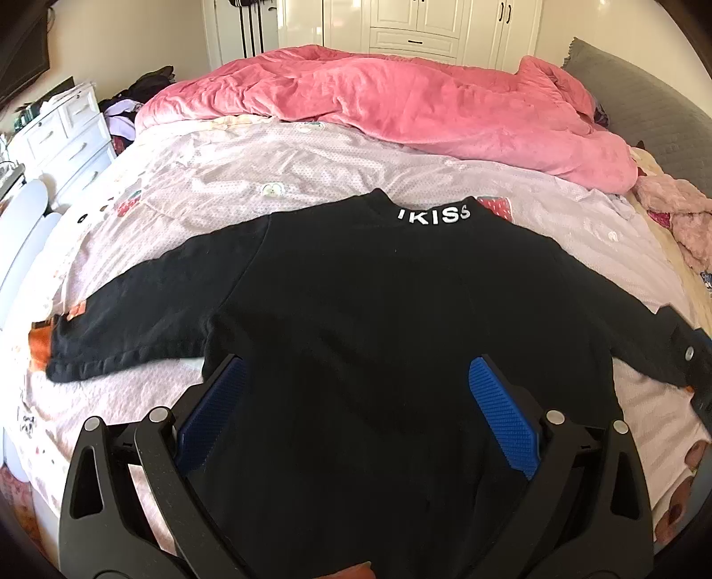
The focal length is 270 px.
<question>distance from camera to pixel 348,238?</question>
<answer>About 28.3 cm.</answer>
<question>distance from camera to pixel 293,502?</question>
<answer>About 14.1 cm.</answer>
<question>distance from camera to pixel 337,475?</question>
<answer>About 15.7 cm.</answer>
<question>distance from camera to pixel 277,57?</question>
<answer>About 93.7 cm.</answer>
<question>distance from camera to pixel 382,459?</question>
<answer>About 16.6 cm.</answer>
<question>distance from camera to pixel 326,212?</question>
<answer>About 30.3 cm.</answer>
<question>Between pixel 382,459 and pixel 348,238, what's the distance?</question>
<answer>My estimate is 21.0 cm.</answer>
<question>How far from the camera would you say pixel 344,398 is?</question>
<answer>19.6 cm, roughly.</answer>
